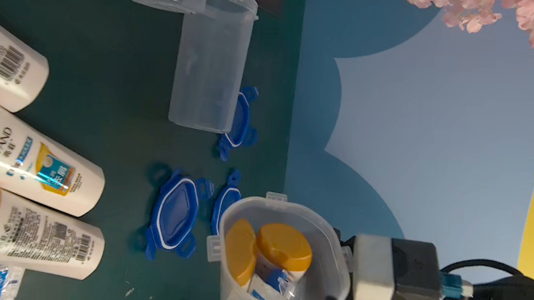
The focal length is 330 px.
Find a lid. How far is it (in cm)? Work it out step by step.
Pixel: (284, 246)
Endpoints: (258, 234), (312, 258)
Apparent size = √((312 - 258)² + (258 - 234)²) = 59 px
Physical size ≈ 3.9 cm
Distance from the camera = focal length × physical size / apparent size = 330 × 3.9 / 59 = 21.8 cm
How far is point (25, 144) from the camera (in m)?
0.207
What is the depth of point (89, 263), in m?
0.266
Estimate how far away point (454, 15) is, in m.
0.442
